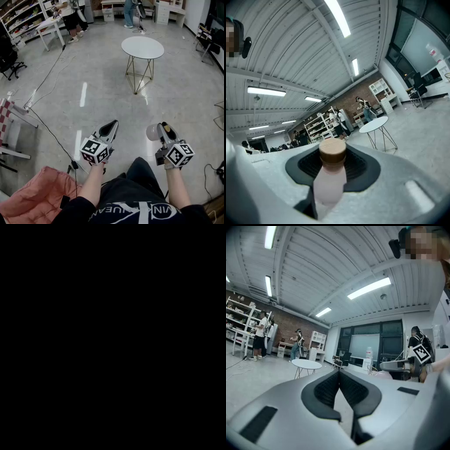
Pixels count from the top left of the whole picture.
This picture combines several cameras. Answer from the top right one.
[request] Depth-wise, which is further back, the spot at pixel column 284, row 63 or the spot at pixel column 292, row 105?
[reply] spot at pixel column 292, row 105
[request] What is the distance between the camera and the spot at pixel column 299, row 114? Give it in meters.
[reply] 4.82
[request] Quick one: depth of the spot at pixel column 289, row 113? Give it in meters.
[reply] 3.94
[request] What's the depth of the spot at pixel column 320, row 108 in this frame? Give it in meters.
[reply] 5.28
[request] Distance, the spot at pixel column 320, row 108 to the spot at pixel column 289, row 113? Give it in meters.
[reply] 2.37
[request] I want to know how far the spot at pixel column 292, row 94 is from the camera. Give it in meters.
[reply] 2.56
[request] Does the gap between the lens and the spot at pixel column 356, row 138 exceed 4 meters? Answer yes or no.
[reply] No
